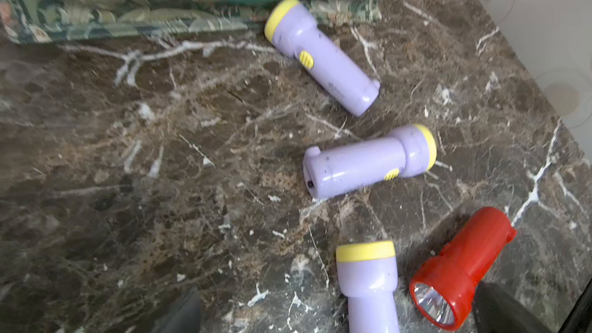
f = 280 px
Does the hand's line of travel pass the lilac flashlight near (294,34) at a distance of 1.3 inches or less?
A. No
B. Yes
A
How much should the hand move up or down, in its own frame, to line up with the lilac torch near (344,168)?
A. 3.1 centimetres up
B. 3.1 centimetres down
B
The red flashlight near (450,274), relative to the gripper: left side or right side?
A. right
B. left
A
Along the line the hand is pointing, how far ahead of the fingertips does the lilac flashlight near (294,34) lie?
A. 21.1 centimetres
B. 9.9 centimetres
A
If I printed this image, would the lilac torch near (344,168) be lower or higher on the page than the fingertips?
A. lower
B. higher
B
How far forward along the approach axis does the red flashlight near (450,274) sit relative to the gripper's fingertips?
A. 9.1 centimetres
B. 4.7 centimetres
A
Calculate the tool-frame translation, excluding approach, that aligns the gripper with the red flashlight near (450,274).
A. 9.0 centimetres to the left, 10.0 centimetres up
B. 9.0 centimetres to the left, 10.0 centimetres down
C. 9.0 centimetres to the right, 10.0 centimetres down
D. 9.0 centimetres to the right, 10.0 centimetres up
C
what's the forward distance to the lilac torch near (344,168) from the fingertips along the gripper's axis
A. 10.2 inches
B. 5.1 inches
B
